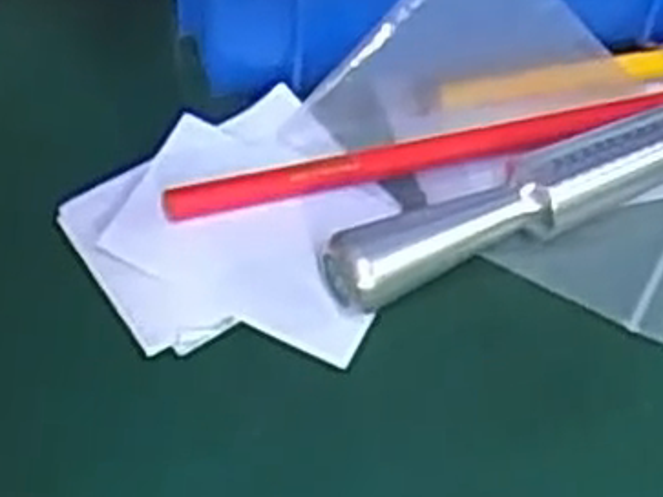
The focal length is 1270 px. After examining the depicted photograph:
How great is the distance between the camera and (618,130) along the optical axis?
356mm

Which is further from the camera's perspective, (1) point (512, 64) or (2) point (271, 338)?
(1) point (512, 64)

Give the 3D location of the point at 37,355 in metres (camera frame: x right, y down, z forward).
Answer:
(-0.076, 0.028, 0.329)

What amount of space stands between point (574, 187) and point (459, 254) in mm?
37

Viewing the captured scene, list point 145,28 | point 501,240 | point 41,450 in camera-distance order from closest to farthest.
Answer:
1. point 41,450
2. point 501,240
3. point 145,28

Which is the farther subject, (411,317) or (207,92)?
(207,92)

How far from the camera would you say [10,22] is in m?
0.391

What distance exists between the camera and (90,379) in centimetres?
32.7

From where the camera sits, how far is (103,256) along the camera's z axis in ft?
1.115

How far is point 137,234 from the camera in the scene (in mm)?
344

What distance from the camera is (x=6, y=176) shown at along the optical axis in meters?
0.351

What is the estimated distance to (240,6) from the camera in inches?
16.74

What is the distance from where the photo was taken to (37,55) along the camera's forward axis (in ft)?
1.258

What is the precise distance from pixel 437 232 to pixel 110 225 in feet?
0.289

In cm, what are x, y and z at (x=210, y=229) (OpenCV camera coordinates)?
(-3.3, -0.5, 34.6)

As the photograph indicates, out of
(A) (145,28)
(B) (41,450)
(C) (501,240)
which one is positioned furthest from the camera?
(A) (145,28)

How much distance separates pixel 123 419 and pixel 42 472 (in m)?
0.024

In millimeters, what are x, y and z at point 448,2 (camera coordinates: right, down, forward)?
(32, -67, 351)

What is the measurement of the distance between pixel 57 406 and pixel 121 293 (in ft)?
0.112

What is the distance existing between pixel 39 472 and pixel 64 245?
66 millimetres

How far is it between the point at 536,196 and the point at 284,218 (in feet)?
0.226

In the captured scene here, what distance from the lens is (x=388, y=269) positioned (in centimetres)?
32.8

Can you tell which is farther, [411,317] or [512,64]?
[512,64]
